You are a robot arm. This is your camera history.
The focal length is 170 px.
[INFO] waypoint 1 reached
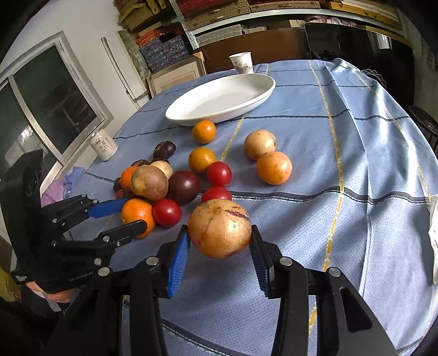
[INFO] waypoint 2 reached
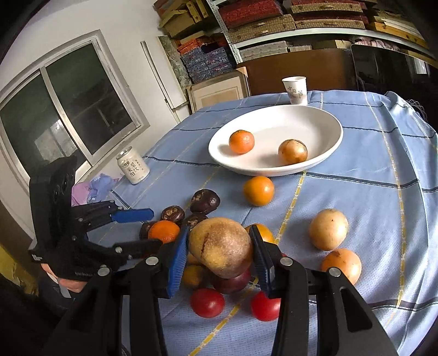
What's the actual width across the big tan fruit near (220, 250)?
About 1.7 in across.
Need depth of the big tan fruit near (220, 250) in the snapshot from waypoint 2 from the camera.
It's 3.6 in away.
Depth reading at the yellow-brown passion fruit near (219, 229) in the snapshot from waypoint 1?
Its depth is about 4.1 in.
